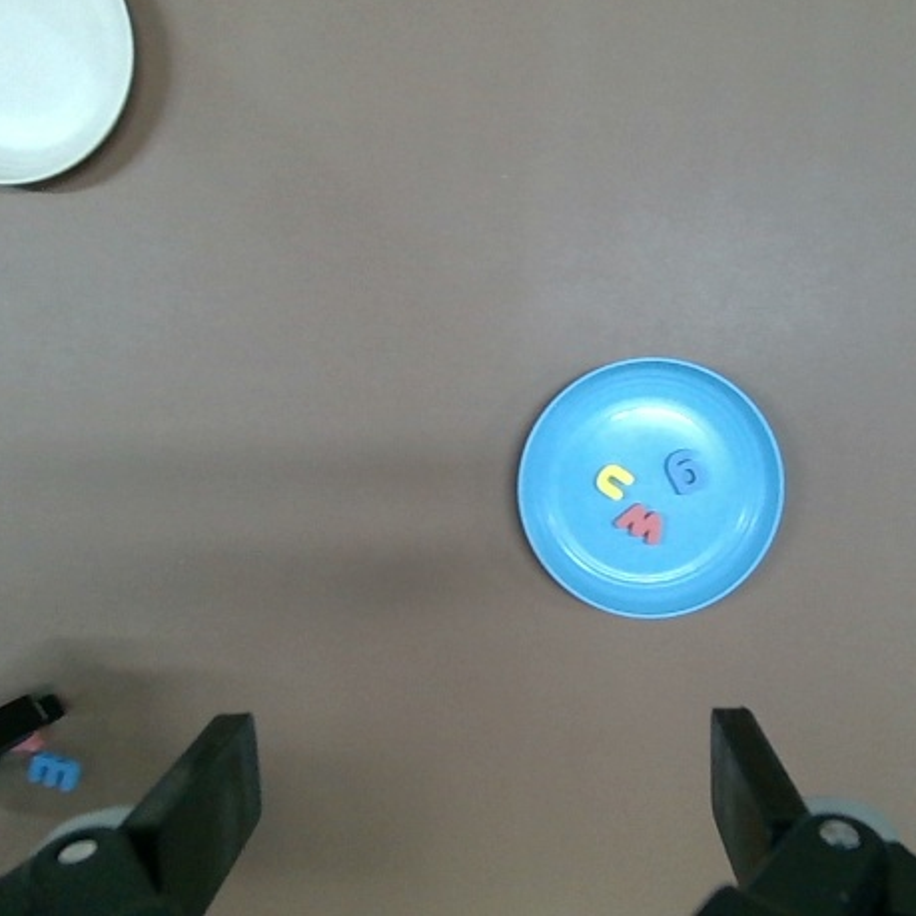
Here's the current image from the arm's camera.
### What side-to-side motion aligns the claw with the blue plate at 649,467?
10.1 cm right, approximately.

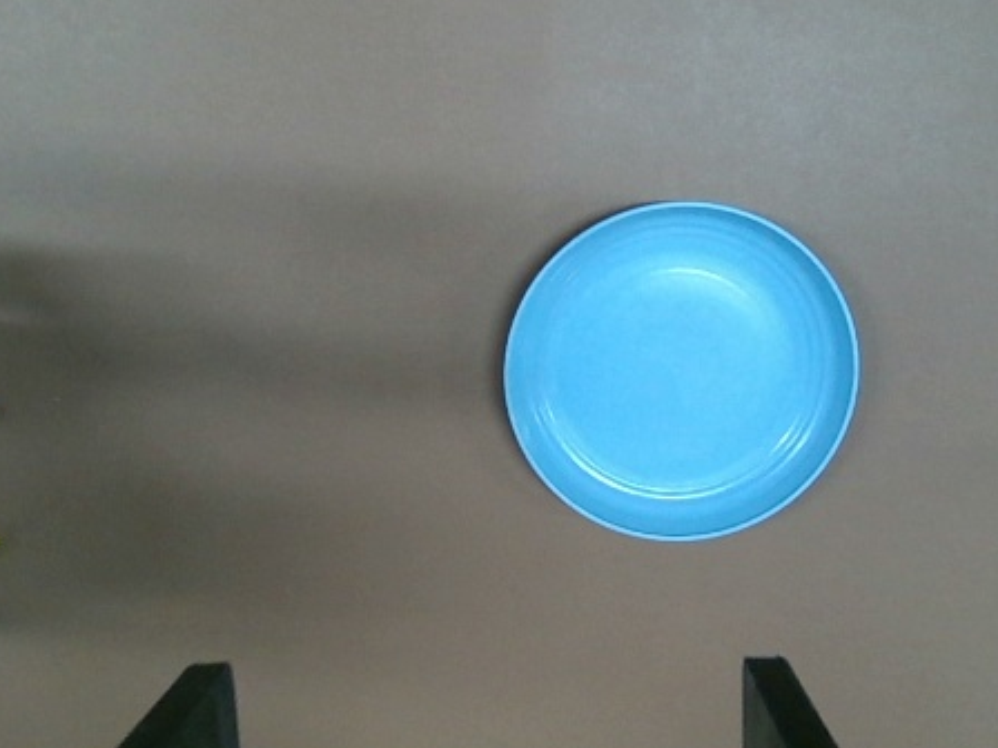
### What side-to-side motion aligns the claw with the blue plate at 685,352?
9.2 cm right, approximately.

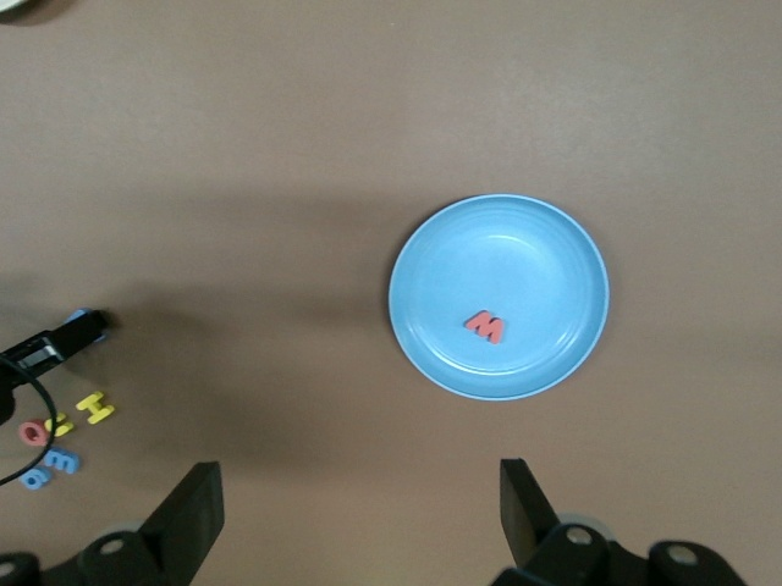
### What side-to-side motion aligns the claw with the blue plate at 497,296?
11.2 cm right, approximately.

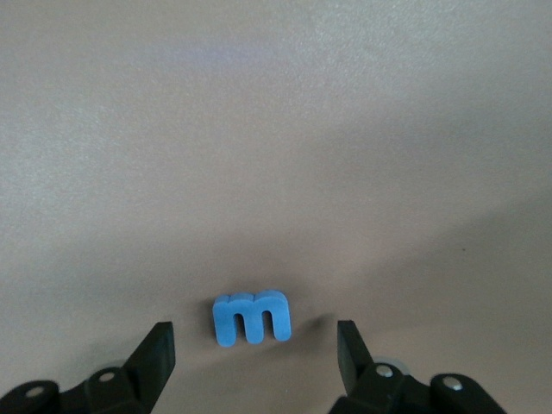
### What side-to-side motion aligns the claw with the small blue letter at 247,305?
0.4 cm left, approximately.

